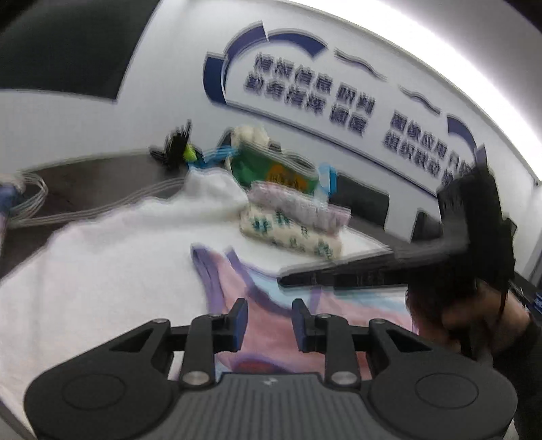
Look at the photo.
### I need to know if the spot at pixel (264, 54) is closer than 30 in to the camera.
no

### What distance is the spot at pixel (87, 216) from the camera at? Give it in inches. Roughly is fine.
~12 in

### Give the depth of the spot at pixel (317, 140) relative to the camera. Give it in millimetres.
~2513 mm

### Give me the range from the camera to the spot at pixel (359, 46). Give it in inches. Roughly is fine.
~81 in

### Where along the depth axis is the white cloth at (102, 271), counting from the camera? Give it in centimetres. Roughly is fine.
~21 cm

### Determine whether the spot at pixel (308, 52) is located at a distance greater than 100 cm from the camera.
yes

